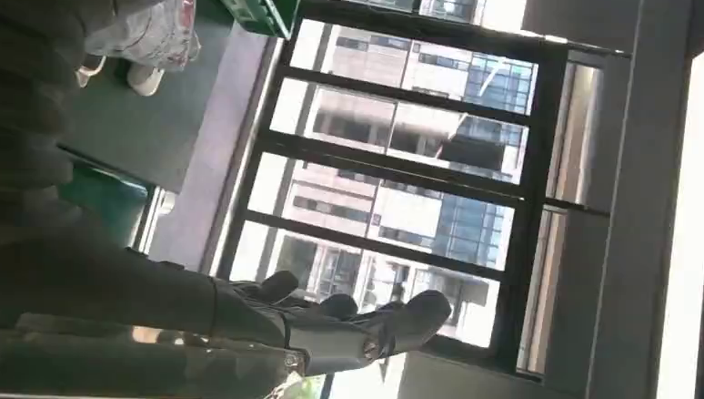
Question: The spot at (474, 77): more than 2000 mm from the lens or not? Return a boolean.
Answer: true

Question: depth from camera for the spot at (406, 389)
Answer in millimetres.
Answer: 2476 mm

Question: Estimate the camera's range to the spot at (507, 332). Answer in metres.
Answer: 2.545 m

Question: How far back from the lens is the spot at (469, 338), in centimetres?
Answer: 257.7 cm

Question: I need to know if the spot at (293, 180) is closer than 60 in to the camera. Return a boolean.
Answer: false

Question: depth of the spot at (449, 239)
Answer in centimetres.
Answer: 275.4 cm

